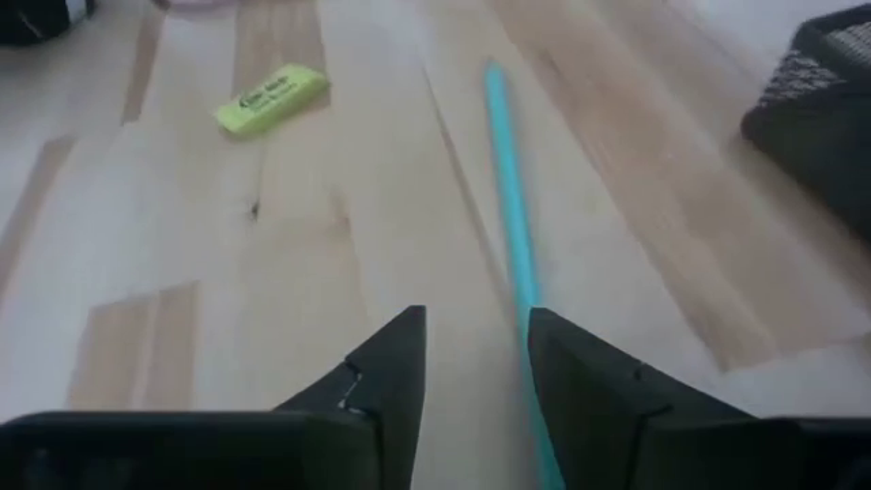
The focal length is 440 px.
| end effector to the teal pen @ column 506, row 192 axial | 54 mm |
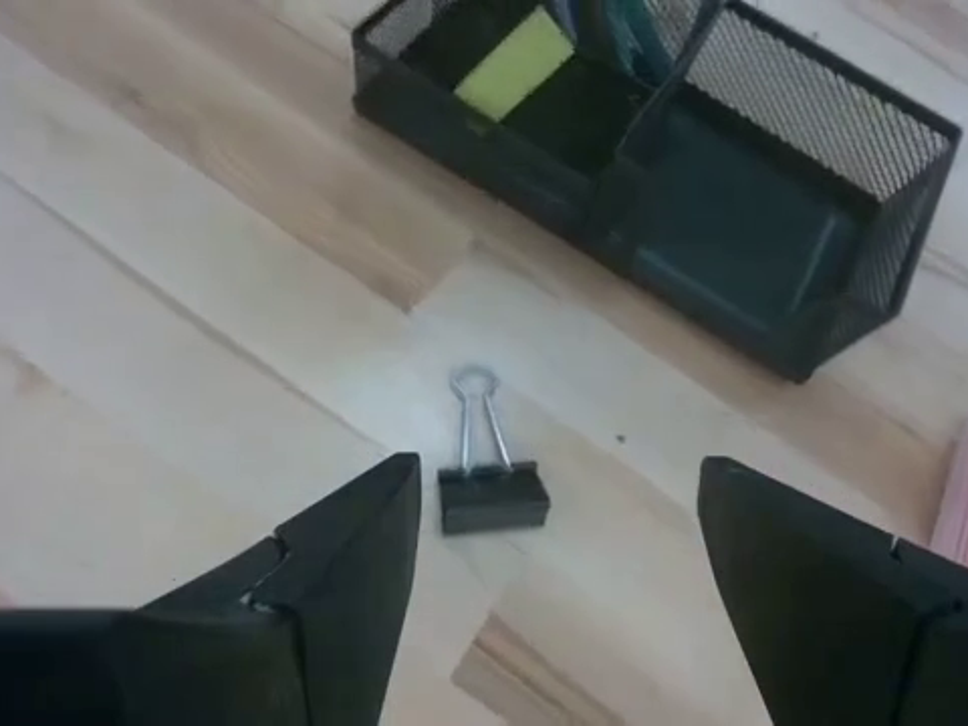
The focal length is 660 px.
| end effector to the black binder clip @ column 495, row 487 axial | 87 mm |
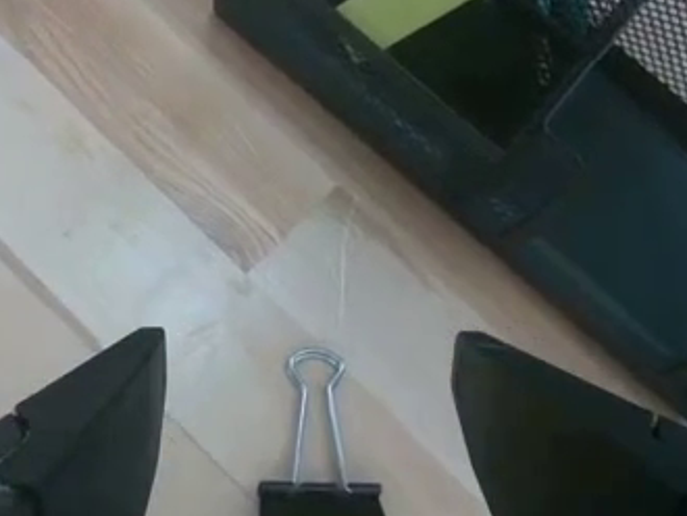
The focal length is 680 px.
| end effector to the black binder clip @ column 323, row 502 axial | 44 mm |
